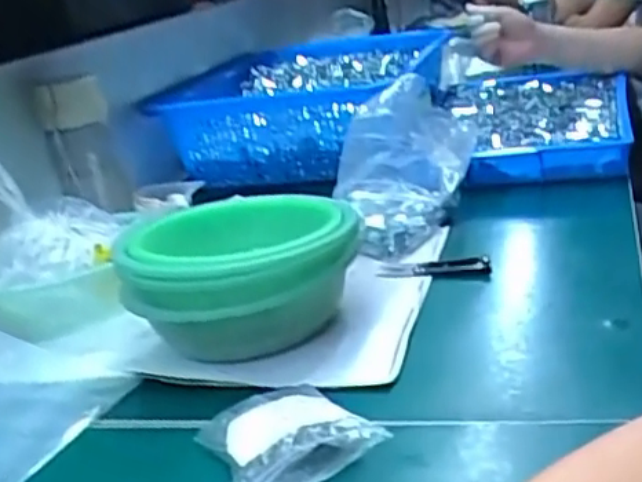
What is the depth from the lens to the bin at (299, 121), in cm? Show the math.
Edges: (139, 108), (440, 54)
Real span across the view ≈ 43.9 cm
Span in the image = √((440 - 139)² + (108 - 54)²) = 306 px
Focal length ≈ 770 px
Depth = focal length × real span / span in the image = 770 × 43.9 / 306 = 110.5 cm
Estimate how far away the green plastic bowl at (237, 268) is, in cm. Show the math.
Edges: (120, 298), (358, 249)
Real span across the view ≈ 19.1 cm
Span in the image = √((358 - 120)² + (298 - 249)²) = 243 px
Depth = focal length × real span / span in the image = 770 × 19.1 / 243 = 60.5 cm
